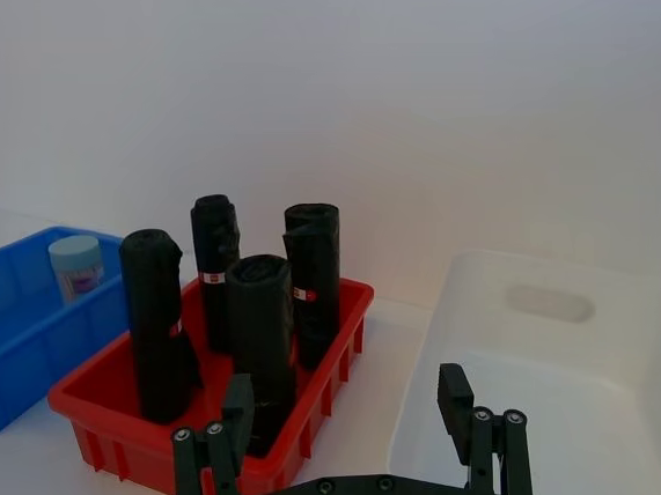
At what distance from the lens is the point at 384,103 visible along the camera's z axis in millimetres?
477

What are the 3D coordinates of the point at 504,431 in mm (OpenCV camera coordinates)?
(53, 56, 138)

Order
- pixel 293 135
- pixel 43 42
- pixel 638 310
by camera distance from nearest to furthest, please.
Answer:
pixel 638 310 < pixel 293 135 < pixel 43 42

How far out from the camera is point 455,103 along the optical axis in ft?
1.480

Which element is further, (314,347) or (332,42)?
(332,42)

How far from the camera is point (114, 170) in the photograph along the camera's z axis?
66.2 centimetres

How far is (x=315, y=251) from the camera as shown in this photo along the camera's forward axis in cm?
38.5

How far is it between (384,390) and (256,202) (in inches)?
11.46

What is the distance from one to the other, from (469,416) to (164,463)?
245 mm

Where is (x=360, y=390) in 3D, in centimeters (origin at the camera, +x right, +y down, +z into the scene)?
(2.8, 13.5, 43.1)

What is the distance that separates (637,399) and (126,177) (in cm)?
66.6

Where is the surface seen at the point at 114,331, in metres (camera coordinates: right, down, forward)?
(-0.224, 0.087, 0.473)

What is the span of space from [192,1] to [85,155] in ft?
0.973

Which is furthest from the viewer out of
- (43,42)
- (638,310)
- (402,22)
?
(43,42)

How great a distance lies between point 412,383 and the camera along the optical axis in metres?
0.274

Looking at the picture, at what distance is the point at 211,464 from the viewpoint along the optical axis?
0.439 feet

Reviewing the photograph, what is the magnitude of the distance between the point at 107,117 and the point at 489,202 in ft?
1.691

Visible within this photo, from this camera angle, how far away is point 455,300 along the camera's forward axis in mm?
442

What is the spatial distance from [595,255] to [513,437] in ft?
1.283

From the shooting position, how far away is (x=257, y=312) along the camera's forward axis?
0.947ft

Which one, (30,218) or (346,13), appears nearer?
(346,13)

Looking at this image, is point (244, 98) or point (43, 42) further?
point (43, 42)

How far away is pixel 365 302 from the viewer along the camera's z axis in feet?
1.448
